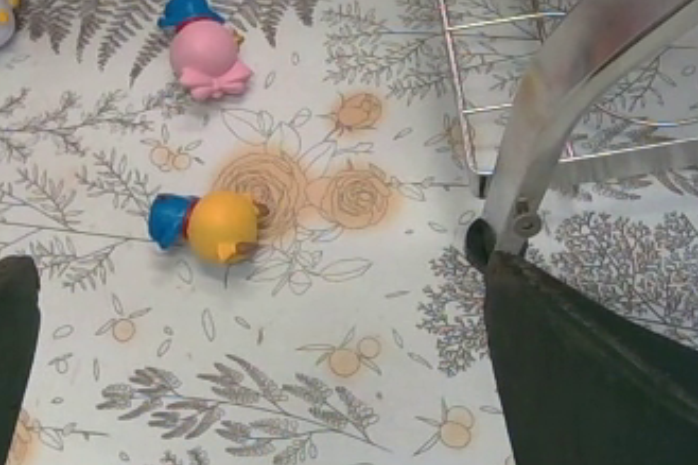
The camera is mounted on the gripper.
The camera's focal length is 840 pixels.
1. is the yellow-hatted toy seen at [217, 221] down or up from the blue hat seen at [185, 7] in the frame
down
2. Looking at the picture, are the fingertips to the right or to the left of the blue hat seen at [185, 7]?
right
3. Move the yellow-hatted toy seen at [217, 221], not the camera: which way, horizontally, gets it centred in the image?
right
